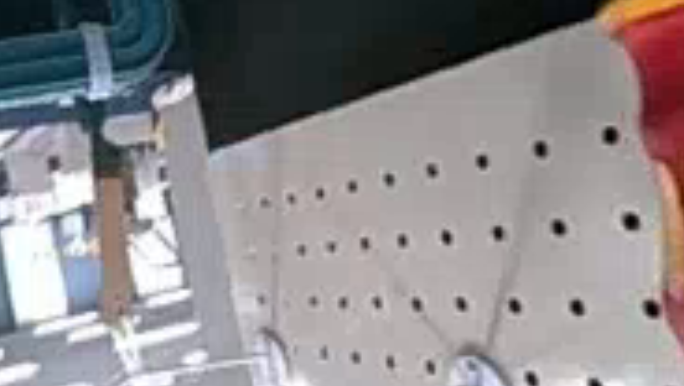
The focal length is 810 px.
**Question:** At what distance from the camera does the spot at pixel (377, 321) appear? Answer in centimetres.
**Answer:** 41cm

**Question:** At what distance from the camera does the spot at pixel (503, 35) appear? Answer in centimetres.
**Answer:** 34cm

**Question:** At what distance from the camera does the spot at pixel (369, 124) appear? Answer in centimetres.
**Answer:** 39cm

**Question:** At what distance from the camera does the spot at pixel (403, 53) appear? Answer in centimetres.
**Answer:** 39cm

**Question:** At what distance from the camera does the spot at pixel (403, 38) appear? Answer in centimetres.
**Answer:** 39cm

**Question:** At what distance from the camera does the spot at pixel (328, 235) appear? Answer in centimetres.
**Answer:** 43cm

